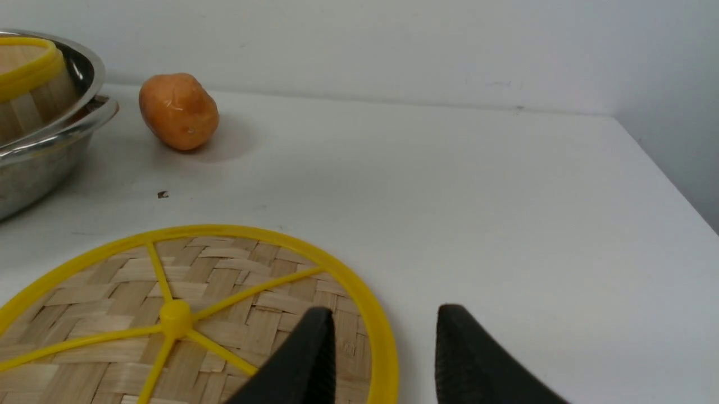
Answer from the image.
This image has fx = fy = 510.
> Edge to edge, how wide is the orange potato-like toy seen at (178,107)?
approx. 6.9 cm
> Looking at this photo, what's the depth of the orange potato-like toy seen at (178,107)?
approx. 41.6 cm
